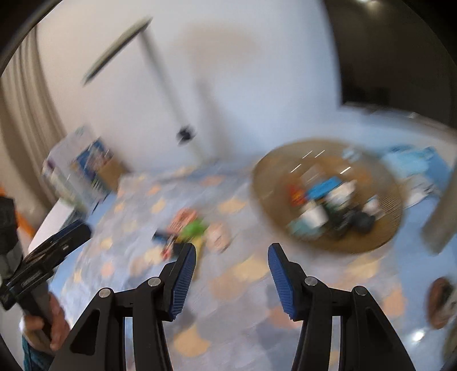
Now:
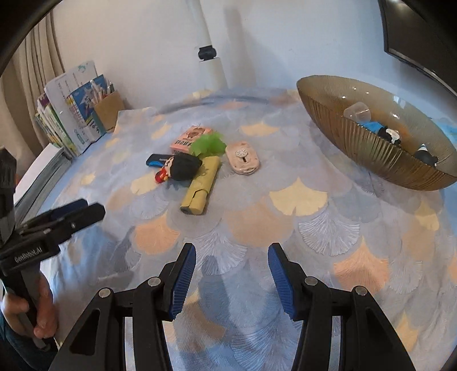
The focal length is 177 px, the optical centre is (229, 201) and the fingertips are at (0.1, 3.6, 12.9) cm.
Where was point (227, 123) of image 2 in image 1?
[207, 202]
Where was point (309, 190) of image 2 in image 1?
[261, 263]
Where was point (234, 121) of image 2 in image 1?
[212, 200]
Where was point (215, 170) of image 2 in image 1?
[200, 247]
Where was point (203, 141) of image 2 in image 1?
[190, 228]
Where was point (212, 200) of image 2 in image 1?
[200, 270]
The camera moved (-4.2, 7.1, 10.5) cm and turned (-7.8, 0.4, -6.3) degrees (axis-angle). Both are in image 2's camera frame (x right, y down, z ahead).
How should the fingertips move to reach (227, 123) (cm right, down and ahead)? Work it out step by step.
Match in image 1: (207, 202)
Lens distortion: too large to triangulate
Depth ≈ 26.3 cm
Right of the camera ≈ -0.3 cm
Down from the camera ≈ -12.4 cm
Offset = (right, down, depth) - fingertips = (-0.3, -12.4, 26.3) - (0.1, 3.6, 12.9) = (-0.4, -16.0, 13.4) cm
Would closing now pinch that exact spot? no
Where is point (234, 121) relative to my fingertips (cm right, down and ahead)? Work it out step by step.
Match in image 1: (212, 200)
Lens distortion: too large to triangulate
Depth ≈ 26.4 cm
Right of the camera ≈ 0.8 cm
Down from the camera ≈ -12.8 cm
Offset = (right, down, depth) - fingertips = (0.8, -12.8, 26.4) - (0.1, 3.6, 12.9) = (0.7, -16.4, 13.5) cm
Would closing now pinch that exact spot? no
